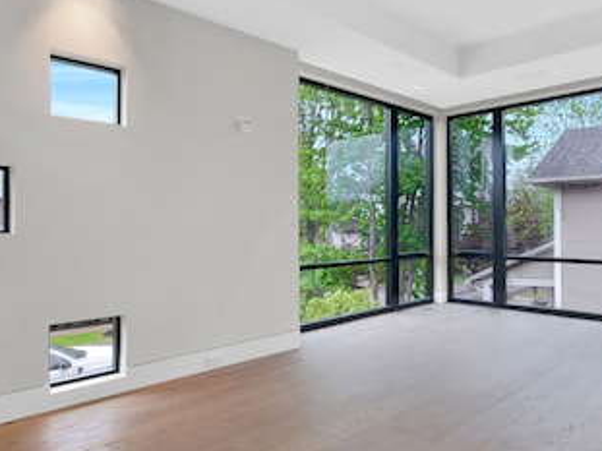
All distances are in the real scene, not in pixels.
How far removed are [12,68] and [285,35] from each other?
2.08 meters

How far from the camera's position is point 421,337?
5.05m

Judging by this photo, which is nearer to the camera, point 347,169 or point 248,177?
point 248,177

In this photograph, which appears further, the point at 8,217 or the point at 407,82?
the point at 407,82

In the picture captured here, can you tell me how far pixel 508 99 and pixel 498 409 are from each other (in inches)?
174

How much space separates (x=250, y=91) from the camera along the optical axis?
455 cm

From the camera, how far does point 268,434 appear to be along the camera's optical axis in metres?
2.95

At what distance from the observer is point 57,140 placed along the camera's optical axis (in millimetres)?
3538

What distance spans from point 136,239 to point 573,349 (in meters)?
3.85

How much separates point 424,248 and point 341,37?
356cm

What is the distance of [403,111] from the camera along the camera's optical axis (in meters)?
6.63

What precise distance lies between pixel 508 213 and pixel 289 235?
323 cm

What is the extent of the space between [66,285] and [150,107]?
1.38 m

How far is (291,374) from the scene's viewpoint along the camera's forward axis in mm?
4066

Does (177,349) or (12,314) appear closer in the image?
(12,314)

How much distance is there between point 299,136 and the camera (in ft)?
17.2

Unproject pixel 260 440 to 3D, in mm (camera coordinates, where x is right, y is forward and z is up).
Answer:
(-194, 2880, -1193)

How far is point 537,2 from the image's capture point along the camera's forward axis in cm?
412

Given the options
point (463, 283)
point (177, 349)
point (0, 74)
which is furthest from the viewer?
point (463, 283)

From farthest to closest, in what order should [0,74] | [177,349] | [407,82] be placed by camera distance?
1. [407,82]
2. [177,349]
3. [0,74]

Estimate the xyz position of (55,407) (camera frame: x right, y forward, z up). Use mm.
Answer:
(-1522, 3546, -1163)

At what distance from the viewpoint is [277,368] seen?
13.9ft

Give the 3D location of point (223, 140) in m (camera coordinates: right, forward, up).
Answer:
(-0.60, 4.38, 0.72)
